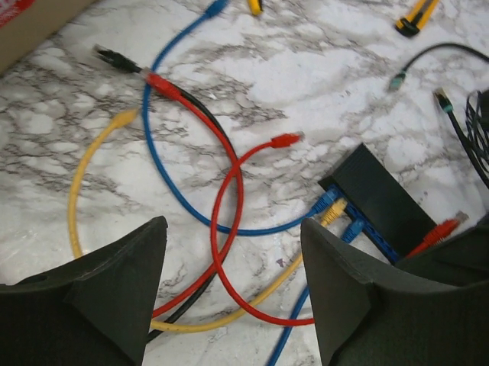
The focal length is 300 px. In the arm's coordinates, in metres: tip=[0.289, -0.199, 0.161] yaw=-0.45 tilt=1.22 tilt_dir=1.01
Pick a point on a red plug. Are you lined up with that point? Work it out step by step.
Red plug: at (284, 140)
Spot straight below the gripper: (194, 255)
Error right in the picture ≈ 0.091 m
Error up in the picture ≈ 0.127 m
Picture right, in the arm's axes = (cos(yaw), sin(yaw)) = (cos(-0.45), sin(-0.45)) = (0.900, -0.435)
Picture up, in the arm's axes = (-sin(yaw), cos(yaw)) = (0.435, 0.900)
Move = error right · picture right + error up · picture up = 0.091 · (0.900, -0.435) + 0.127 · (0.435, 0.900) = (0.137, 0.075) m
Goal = tip + move = (0.289, -0.199) + (0.137, 0.075) = (0.426, -0.124) m
Distance to move = √(0.137² + 0.075²) = 0.156 m
Lined up (within 0.02 m)? 0.156 ≥ 0.02, so no
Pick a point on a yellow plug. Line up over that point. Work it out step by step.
Yellow plug: at (337, 209)
Spot straight below the gripper: (194, 255)
Error right in the picture ≈ 0.147 m
Error up in the picture ≈ 0.051 m
Picture right, in the arm's axes = (cos(yaw), sin(yaw)) = (cos(-0.45), sin(-0.45)) = (0.900, -0.435)
Picture up, in the arm's axes = (-sin(yaw), cos(yaw)) = (0.435, 0.900)
Move = error right · picture right + error up · picture up = 0.147 · (0.900, -0.435) + 0.051 · (0.435, 0.900) = (0.154, -0.018) m
Goal = tip + move = (0.289, -0.199) + (0.154, -0.018) = (0.443, -0.217) m
Distance to move = √(0.154² + (-0.018)²) = 0.155 m
Already lined up (within 0.02 m)? 0.155 ≥ 0.02, so no
